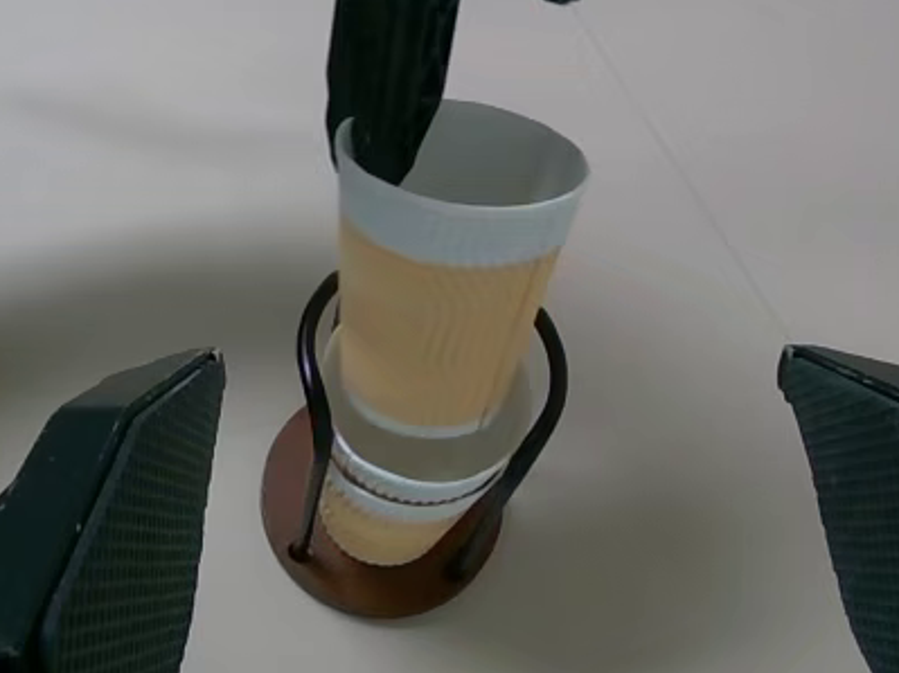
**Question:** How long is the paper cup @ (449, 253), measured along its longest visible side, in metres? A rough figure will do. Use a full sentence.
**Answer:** The length of the paper cup @ (449, 253) is about 0.10 m.

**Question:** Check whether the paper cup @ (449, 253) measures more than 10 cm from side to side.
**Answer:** Nope.

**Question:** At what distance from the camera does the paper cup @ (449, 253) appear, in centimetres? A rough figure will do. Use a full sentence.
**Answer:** Along the camera's viewing axis, the paper cup @ (449, 253) is 23 cm out.

